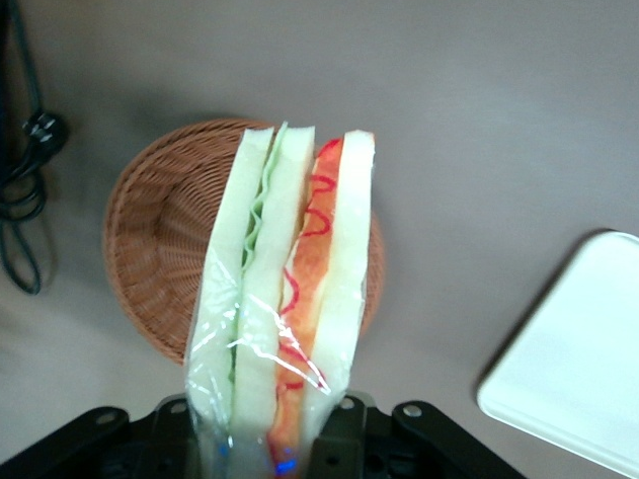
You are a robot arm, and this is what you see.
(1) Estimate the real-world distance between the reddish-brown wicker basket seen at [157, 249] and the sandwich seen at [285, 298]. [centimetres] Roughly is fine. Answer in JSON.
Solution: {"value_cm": 38}
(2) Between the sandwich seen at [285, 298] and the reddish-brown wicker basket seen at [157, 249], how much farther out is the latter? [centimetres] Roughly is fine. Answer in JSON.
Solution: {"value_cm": 34}
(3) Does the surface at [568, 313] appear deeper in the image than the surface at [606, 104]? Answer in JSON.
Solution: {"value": true}
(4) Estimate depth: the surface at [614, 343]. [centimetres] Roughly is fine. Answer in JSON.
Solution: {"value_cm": 45}
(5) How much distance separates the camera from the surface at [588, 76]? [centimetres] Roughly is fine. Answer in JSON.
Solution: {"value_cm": 37}
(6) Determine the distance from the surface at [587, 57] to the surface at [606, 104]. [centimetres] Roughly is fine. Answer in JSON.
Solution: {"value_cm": 5}
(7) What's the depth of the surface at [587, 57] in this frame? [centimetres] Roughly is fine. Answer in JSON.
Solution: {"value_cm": 37}
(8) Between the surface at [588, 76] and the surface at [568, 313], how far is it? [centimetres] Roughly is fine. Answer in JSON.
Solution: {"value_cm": 25}
